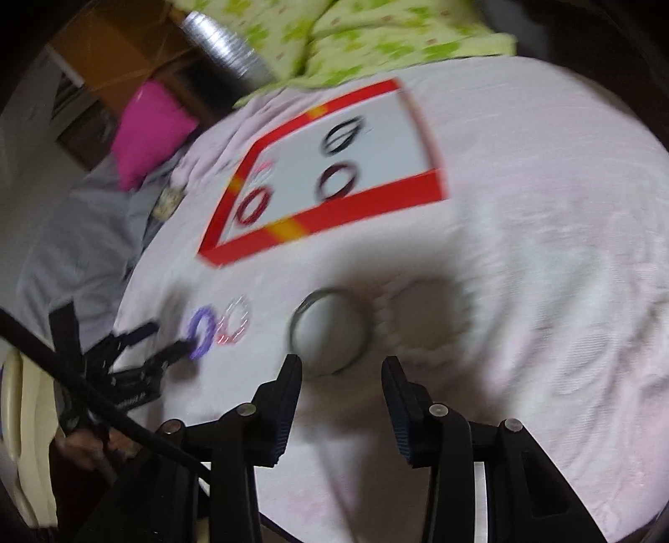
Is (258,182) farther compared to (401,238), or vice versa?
(258,182)

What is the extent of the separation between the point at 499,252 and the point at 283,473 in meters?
0.204

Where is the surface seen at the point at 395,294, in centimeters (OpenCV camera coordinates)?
(3.6, 0.0, 16.1)

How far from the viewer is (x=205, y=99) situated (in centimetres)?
69.0

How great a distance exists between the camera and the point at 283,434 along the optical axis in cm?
7.6

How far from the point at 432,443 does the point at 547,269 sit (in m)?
0.129

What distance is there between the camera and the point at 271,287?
0.221 metres

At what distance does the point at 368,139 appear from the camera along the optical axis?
254 mm

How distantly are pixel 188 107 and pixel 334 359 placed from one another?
102.9 centimetres

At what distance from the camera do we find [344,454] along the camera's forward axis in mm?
130

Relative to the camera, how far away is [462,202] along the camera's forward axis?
0.552 ft

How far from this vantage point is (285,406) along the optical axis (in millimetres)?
85

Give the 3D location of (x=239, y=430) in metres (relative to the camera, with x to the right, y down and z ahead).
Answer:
(-0.030, 0.042, 0.066)

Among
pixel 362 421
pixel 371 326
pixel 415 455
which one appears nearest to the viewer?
pixel 415 455

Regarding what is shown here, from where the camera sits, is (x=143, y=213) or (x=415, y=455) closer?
(x=415, y=455)

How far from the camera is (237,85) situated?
29.08 inches

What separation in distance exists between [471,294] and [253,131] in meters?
0.577
